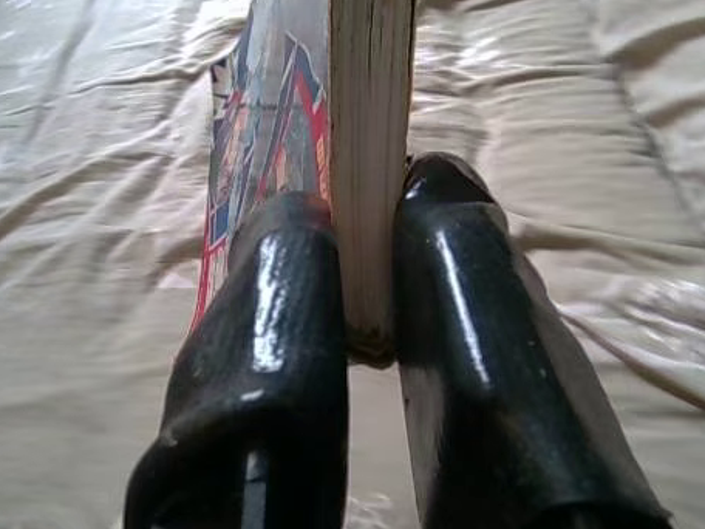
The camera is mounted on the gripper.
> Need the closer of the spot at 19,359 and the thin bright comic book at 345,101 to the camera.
The thin bright comic book at 345,101, I think.
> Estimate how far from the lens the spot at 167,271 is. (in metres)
0.48 meters or so.
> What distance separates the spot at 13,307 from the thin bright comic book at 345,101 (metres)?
Approximately 0.48 meters.
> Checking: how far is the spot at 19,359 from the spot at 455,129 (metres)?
0.39 meters or so.
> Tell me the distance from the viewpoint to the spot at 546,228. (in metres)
Roughly 0.45 meters from the viewpoint.
